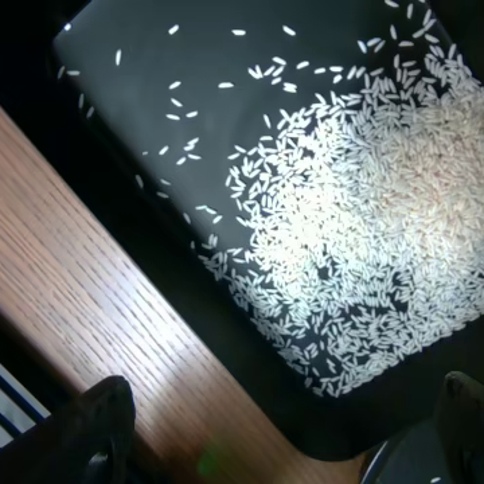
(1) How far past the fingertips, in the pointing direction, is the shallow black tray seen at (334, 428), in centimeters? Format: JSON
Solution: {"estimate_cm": 10.6}
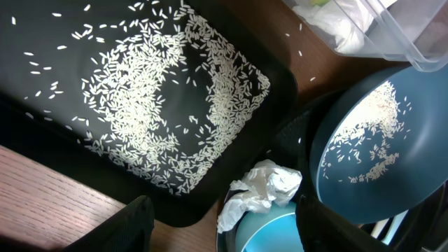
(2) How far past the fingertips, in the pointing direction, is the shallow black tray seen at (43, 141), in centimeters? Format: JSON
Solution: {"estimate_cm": 9.9}
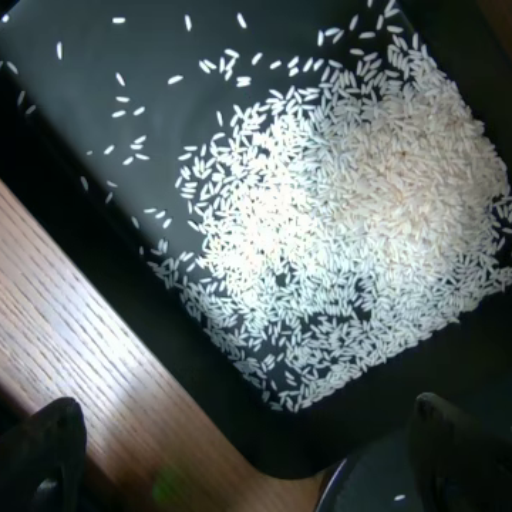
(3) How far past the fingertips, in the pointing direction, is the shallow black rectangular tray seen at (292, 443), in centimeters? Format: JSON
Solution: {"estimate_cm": 10.7}
